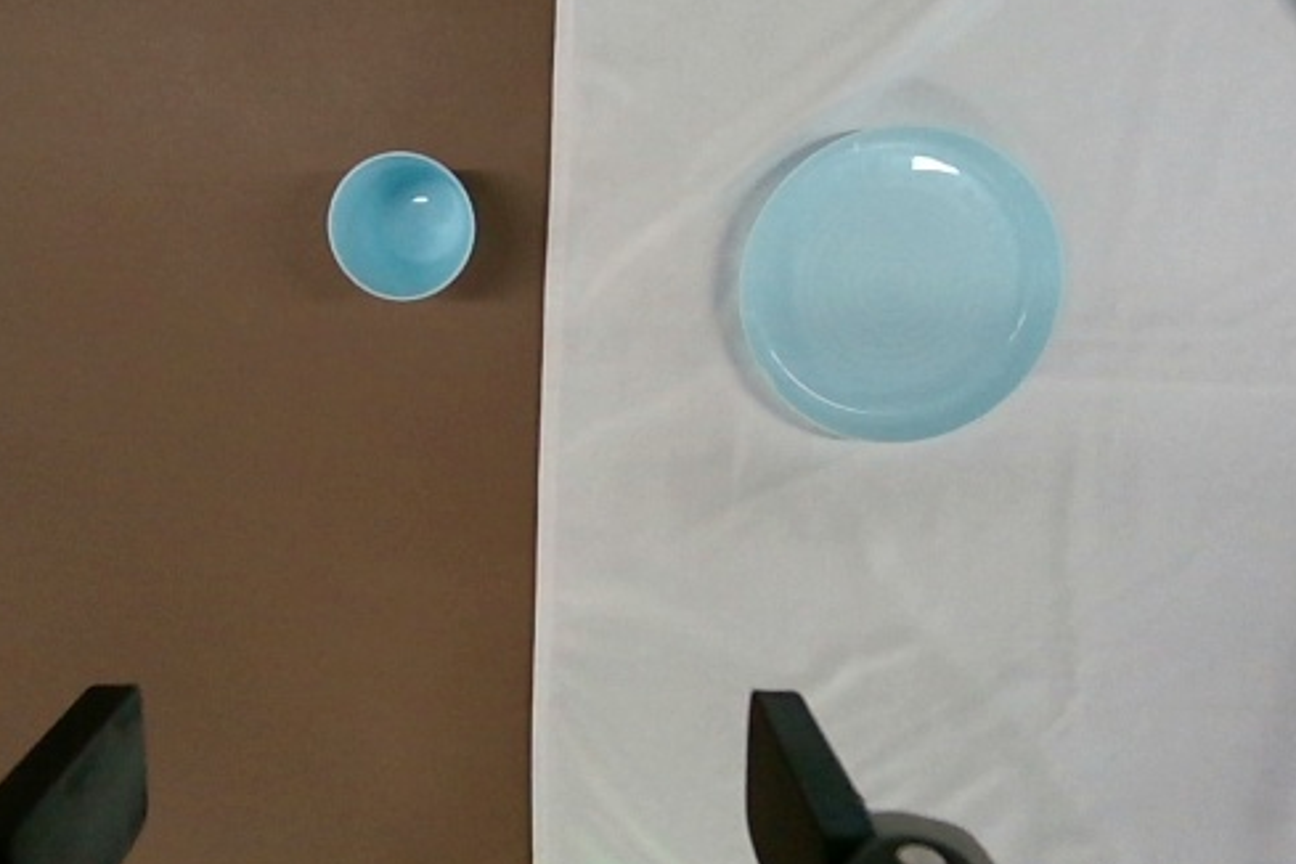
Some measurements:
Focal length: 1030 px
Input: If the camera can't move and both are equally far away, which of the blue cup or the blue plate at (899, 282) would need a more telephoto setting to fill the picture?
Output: the blue cup
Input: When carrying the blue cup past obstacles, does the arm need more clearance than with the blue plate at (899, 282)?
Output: no
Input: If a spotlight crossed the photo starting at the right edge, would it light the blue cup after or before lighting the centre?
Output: after
